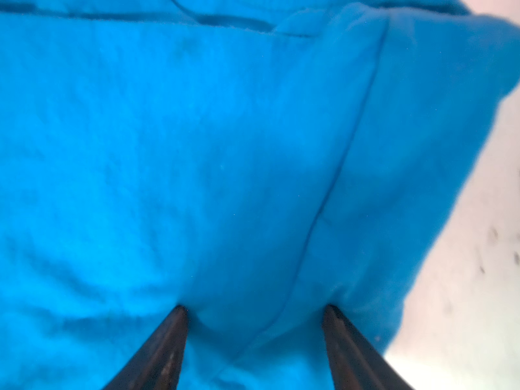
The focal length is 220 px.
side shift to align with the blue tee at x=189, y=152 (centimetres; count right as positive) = -2.4
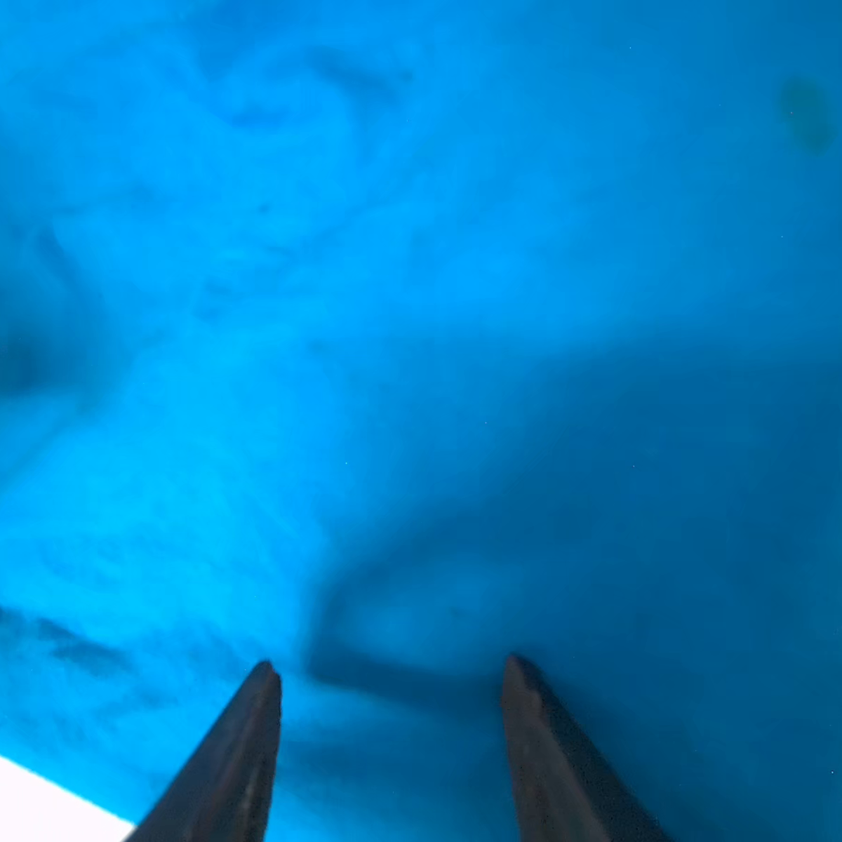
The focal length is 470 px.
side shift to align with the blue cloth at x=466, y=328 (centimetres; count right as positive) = 1.6
